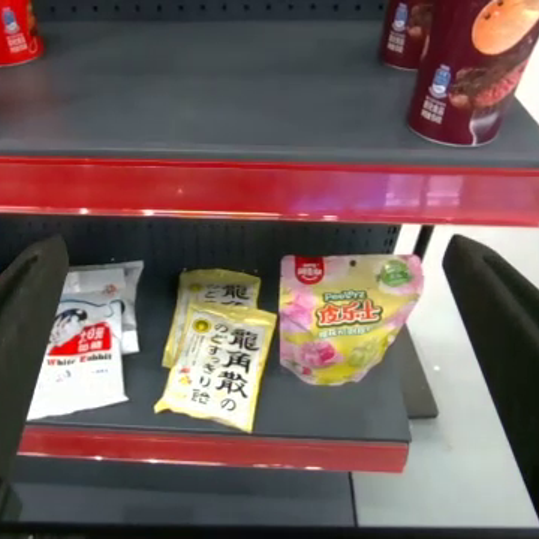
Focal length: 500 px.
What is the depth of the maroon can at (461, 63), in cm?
30.9
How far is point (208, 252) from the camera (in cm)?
81.8
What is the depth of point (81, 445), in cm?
66.2
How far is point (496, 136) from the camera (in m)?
0.349
